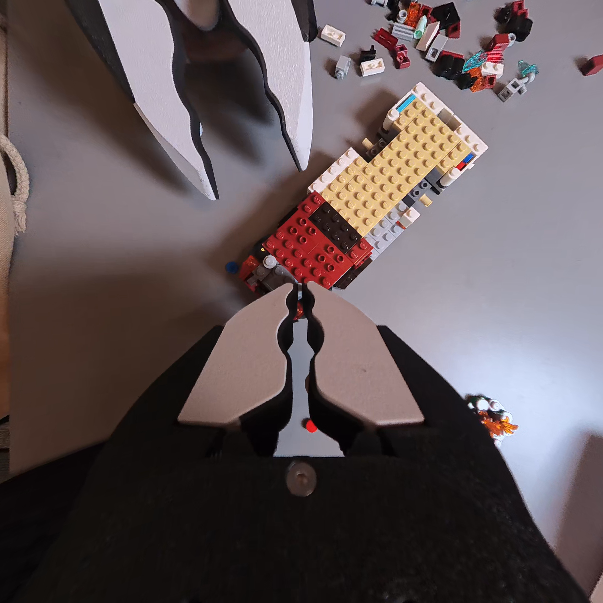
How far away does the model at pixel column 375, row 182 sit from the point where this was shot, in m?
The camera is separated from the model at pixel column 375, row 182 by 0.164 m.

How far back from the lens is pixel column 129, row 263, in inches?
In camera coordinates, pixel column 129, row 263 has a depth of 7.0 in.

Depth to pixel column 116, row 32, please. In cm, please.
Pixel column 116, row 32 is at a depth of 11.2 cm.

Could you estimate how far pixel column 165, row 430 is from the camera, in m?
The distance from the camera to pixel column 165, row 430 is 0.062 m.

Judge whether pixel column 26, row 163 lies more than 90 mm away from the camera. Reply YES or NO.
YES

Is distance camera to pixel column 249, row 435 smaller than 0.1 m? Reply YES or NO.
YES

